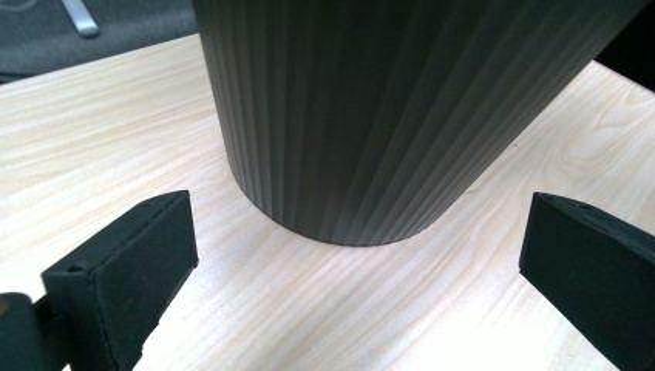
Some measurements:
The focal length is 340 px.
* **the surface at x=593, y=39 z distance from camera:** 4.6 inches
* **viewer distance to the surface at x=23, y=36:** 47.9 inches
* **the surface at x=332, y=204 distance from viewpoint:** 7.3 inches
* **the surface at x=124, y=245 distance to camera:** 2.5 inches
